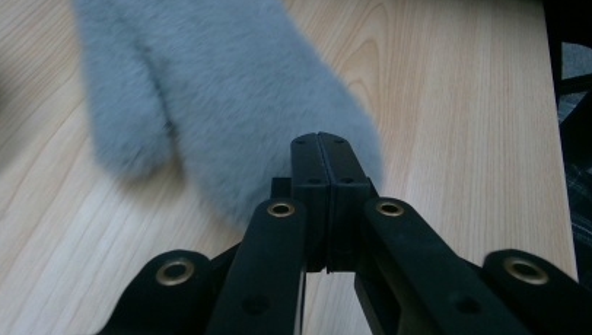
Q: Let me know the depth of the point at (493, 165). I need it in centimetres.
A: 16.4 cm
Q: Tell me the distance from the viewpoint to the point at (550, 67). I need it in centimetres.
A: 20.8 cm
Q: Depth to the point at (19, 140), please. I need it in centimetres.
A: 13.6 cm
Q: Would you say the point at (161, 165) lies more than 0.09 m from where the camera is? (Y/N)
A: Y
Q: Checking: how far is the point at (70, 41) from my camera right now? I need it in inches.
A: 6.5 in
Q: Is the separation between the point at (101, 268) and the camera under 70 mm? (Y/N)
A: N
